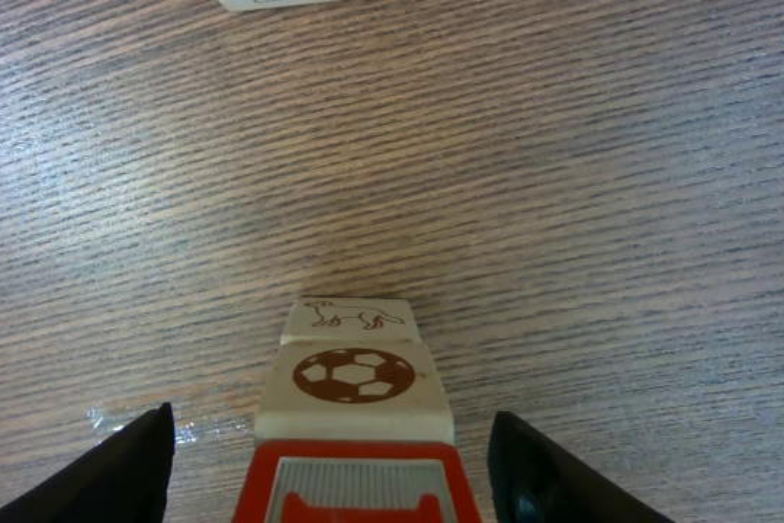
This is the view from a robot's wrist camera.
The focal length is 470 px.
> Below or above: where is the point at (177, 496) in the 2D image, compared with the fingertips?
The point at (177, 496) appears below the fingertips in the 2D image.
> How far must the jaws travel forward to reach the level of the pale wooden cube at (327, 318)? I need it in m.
Moving straight along its axis, the tool tip reaches the level of the pale wooden cube at (327, 318) after 0.025 m.
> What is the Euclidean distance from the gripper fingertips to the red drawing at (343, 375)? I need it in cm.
The red drawing at (343, 375) is located 1.8 cm from the end effector's fingertips.
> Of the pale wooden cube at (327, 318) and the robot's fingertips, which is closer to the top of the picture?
The pale wooden cube at (327, 318) is nearer the top of the picture than the robot's fingertips.
